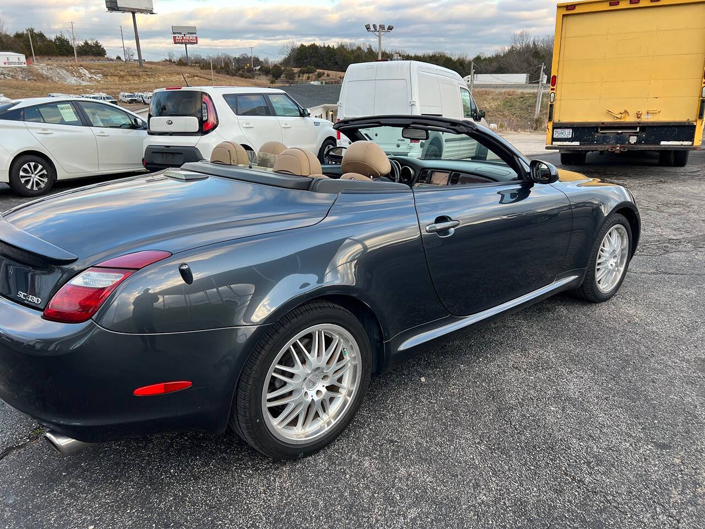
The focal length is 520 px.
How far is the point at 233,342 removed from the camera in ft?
6.24

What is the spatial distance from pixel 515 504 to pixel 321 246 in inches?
50.2

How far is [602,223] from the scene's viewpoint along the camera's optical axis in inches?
146

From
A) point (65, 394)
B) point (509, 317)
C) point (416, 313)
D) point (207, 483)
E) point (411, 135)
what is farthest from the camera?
point (509, 317)

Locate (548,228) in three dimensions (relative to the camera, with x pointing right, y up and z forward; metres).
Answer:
(1.23, 0.22, 3.26)

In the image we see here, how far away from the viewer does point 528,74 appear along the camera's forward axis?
76.6 meters

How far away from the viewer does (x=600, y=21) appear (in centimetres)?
943

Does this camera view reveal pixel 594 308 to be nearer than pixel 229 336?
No

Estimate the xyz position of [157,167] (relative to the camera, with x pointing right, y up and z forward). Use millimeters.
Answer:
(-3156, 1567, 8406)

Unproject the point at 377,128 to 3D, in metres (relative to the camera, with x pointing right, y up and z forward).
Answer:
(0.18, 0.96, 3.68)

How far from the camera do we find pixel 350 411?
7.89 ft

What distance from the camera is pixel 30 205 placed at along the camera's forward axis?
8.23 feet

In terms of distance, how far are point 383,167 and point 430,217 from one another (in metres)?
0.60

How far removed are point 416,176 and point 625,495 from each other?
2.39m

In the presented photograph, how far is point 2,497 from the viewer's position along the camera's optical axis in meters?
2.04

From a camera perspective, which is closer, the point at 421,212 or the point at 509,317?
the point at 421,212

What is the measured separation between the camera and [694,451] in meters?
2.32

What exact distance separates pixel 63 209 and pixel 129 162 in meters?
7.55

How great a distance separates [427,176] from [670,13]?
8023 millimetres

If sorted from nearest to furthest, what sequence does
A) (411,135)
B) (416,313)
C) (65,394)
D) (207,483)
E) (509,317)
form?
(65,394) → (207,483) → (416,313) → (411,135) → (509,317)

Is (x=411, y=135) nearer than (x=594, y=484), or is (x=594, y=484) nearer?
(x=594, y=484)

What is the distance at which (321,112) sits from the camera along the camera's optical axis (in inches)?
842

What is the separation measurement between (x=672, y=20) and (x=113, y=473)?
10596mm
